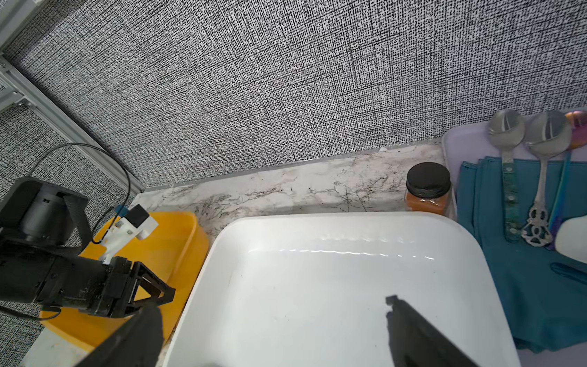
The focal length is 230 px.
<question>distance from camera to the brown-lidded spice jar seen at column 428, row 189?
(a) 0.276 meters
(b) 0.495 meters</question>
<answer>(a)</answer>
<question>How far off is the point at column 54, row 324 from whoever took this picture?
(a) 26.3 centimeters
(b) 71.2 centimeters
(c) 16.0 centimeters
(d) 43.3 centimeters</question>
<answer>(d)</answer>
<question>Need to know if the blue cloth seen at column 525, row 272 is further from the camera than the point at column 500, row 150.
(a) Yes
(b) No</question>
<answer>(b)</answer>
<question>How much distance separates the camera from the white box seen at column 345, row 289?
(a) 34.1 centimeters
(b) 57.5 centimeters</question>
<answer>(a)</answer>
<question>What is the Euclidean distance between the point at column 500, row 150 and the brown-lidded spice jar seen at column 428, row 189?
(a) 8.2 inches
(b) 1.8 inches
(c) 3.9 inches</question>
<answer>(a)</answer>
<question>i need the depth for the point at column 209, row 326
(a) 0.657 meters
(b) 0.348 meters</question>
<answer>(b)</answer>
